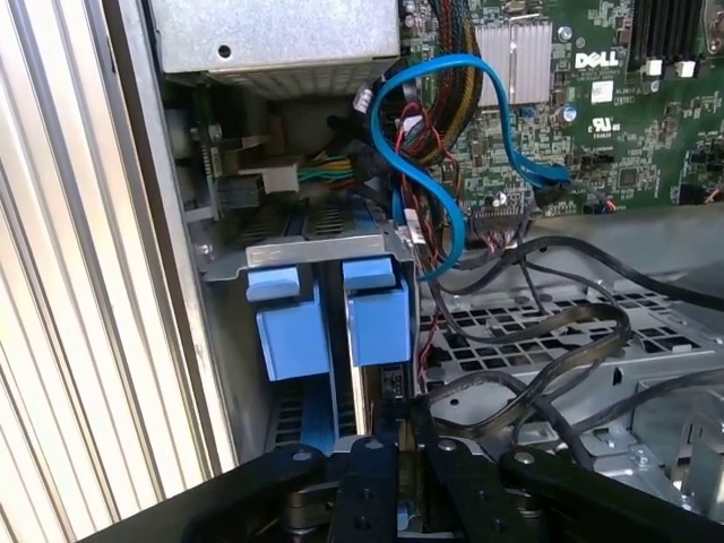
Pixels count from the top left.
Prompt: At which pixel can you see a bright blue carrier, and how far away, in cm?
Response: column 378, row 313, 15.1 cm

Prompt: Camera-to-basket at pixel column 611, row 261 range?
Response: I don't see any basket in this image.

